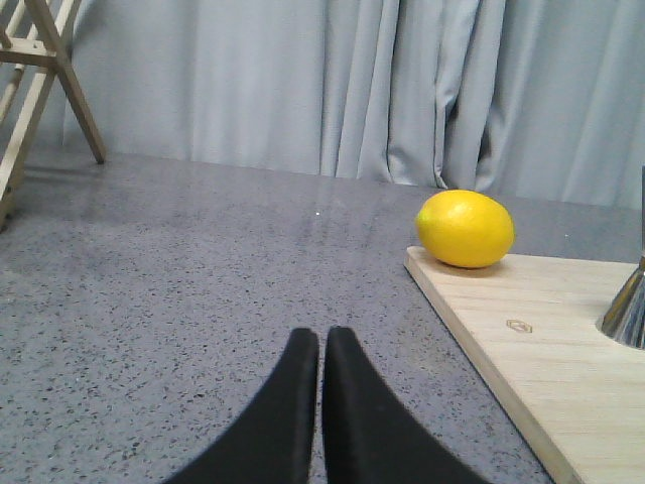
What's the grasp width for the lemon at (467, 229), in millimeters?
~77 mm
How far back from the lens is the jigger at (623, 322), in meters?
~0.337 m
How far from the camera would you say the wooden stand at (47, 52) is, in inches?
~18.5 in
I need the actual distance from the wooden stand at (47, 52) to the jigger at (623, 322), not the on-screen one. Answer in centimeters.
~52.9 cm
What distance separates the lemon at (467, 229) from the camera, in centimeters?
~38.8 cm
